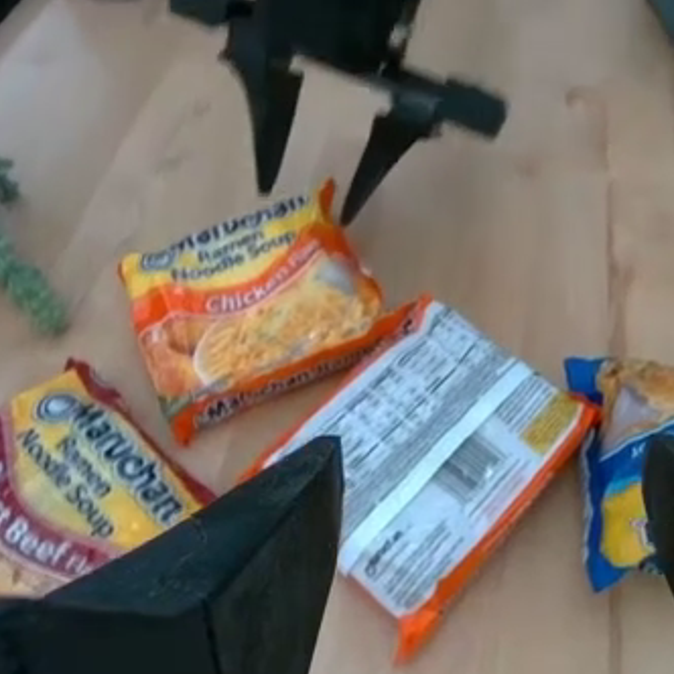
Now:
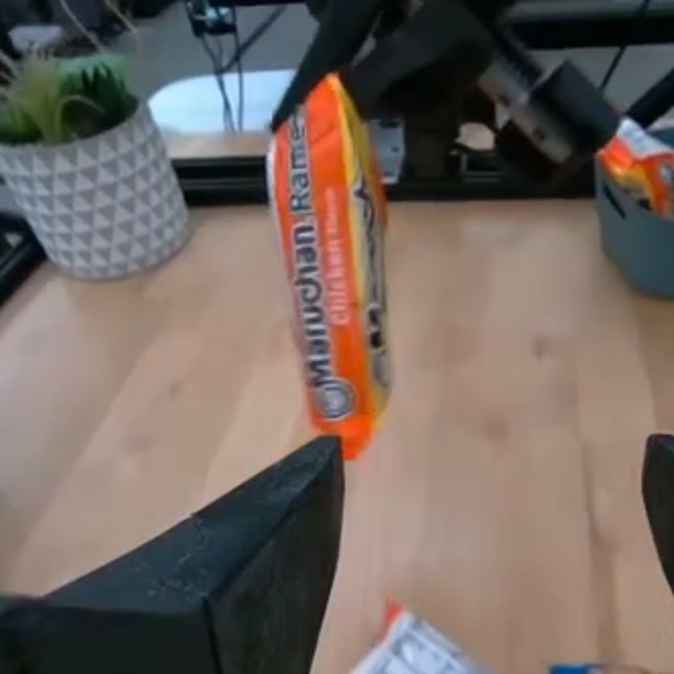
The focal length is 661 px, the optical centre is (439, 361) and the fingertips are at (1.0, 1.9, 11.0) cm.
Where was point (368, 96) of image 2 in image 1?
out of view
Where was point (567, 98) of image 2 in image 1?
out of view
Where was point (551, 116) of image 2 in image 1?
out of view
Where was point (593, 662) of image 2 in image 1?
[606, 356]
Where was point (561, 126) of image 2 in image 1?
out of view
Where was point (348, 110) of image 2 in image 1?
out of view
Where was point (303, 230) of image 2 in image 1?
out of view
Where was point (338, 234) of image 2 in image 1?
out of view
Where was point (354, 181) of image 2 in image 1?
out of view
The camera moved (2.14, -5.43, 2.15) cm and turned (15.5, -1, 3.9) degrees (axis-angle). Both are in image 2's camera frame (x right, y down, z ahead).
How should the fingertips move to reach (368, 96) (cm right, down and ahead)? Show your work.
Same point in image 1: out of view, so can't triangulate
Estimated depth ≈ 23.3 cm
Right of the camera = (x - centre x) · depth / focal length = (368 - 439) · 23.3 / 661 = -2.5 cm
Down from the camera = (y - centre y) · depth / focal length = (96 - 361) · 23.3 / 661 = -9.3 cm
Offset = (right, down, depth) - fingertips = (-2.5, -9.3, 23.3) - (1.0, 1.9, 11.0) = (-3.5, -11.2, 12.3) cm
Would the fingertips close on that exact spot? no
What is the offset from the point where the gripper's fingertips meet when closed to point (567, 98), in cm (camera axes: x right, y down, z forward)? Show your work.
Same point in image 1: out of view, so can't triangulate
Estimated depth ≈ 24.7 cm
Right of the camera = (x - centre x) · depth / focal length = (567 - 439) · 24.7 / 661 = 4.8 cm
Down from the camera = (y - centre y) · depth / focal length = (98 - 361) · 24.7 / 661 = -9.8 cm
Offset = (right, down, depth) - fingertips = (4.8, -9.8, 24.7) - (1.0, 1.9, 11.0) = (3.8, -11.7, 13.7) cm
Would the fingertips close on that exact spot? no
